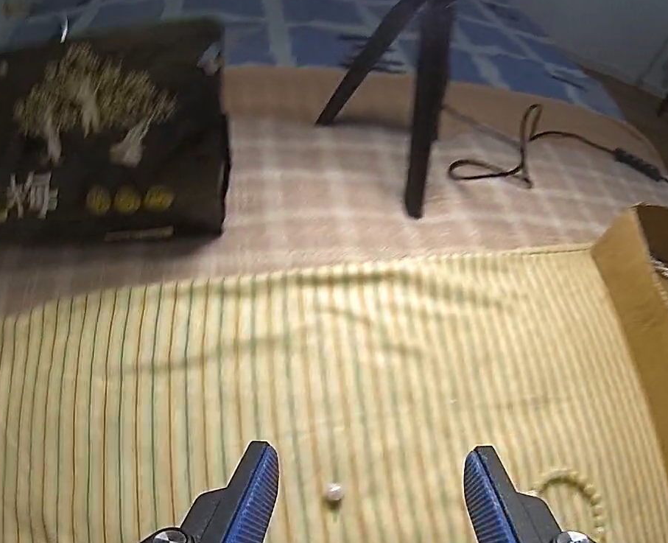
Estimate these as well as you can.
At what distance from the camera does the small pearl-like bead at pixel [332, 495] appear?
20.5cm.

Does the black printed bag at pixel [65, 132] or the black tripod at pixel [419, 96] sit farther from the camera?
The black tripod.

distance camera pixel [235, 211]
31.3cm.

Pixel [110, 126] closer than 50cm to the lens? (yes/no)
Yes.

